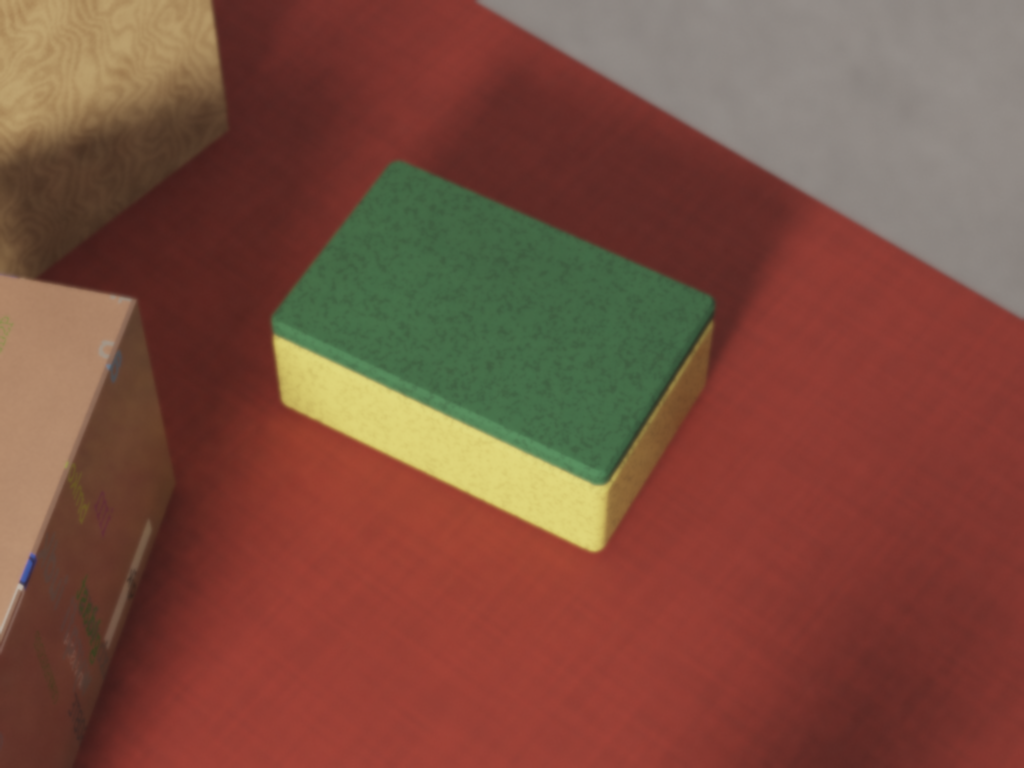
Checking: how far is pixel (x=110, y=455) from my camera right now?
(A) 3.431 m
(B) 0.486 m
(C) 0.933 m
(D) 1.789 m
B
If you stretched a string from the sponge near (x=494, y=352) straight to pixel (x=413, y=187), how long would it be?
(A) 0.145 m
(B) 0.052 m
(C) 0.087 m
B
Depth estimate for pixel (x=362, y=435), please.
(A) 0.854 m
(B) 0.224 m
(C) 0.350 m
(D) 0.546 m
D
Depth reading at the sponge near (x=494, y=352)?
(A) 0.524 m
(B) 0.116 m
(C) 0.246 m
A
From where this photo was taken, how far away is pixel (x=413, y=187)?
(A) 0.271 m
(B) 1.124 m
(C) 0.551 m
C
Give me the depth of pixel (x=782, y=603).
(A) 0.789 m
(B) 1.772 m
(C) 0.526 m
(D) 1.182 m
C
